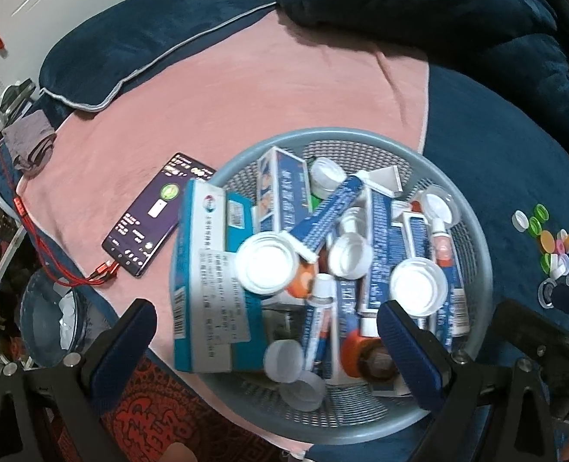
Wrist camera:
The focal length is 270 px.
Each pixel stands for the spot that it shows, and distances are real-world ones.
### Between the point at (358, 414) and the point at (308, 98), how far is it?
0.392 metres.

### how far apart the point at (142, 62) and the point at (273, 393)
0.525 metres.

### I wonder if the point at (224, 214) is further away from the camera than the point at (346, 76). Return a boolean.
False

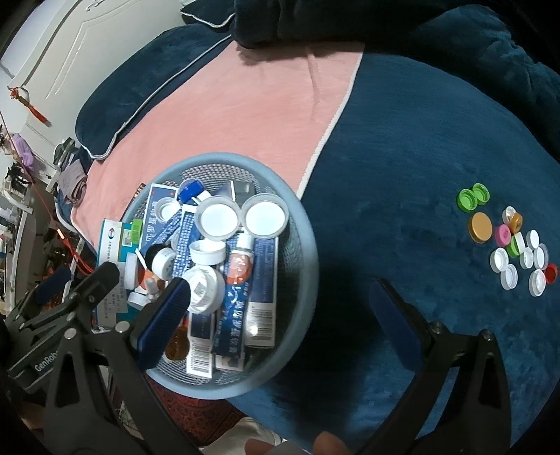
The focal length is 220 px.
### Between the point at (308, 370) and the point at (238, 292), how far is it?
0.124 metres.

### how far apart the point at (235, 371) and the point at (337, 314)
0.115 metres.

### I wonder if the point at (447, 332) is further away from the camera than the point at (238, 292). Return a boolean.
False

